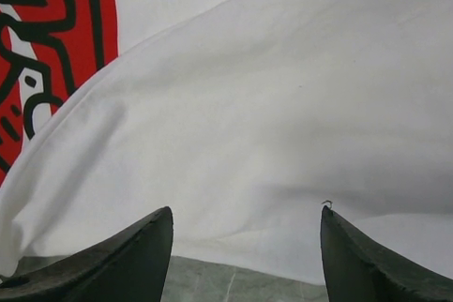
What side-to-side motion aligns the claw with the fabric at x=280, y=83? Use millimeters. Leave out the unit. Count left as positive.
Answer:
-17
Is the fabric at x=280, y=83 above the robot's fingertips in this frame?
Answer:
Yes
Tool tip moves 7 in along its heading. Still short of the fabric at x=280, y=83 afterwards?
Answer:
No
